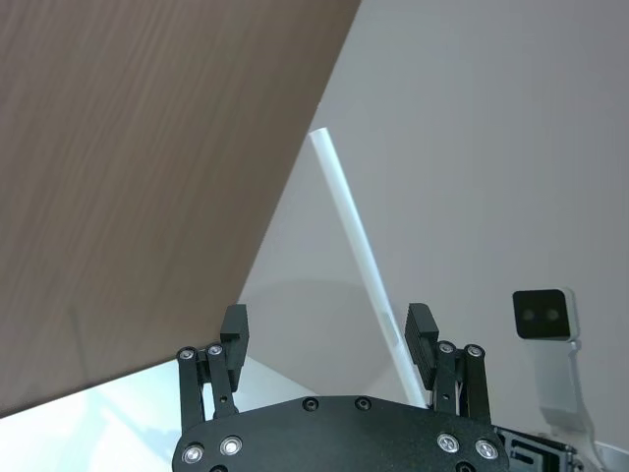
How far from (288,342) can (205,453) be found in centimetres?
69.7

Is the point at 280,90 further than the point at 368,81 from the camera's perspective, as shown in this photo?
No

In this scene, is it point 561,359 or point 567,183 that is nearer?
point 561,359

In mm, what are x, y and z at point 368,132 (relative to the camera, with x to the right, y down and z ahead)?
(109, -212, 775)

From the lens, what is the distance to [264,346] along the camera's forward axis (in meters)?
0.813

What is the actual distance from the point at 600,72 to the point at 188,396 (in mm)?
816

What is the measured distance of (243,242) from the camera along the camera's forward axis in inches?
29.60

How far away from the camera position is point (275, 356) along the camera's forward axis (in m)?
0.807

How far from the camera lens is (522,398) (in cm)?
66.5

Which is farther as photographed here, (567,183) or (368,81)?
(368,81)

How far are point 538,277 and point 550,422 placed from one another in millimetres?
408

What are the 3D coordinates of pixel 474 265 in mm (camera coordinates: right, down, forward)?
(293, 51, 703)

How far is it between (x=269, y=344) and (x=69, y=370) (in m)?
0.409

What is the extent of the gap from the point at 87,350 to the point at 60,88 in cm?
31.6

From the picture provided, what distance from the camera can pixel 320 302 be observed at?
2.588ft

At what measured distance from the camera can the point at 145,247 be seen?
50.4 centimetres

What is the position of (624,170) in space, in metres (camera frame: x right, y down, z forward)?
(0.513, -0.111, 0.631)

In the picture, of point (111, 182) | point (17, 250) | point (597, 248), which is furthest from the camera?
point (597, 248)

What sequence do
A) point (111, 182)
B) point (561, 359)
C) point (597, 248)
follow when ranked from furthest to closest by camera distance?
1. point (597, 248)
2. point (111, 182)
3. point (561, 359)

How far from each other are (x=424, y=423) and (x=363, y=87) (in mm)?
751

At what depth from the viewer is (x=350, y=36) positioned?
79.8 cm

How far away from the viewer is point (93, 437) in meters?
0.421

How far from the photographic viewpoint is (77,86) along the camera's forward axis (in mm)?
334
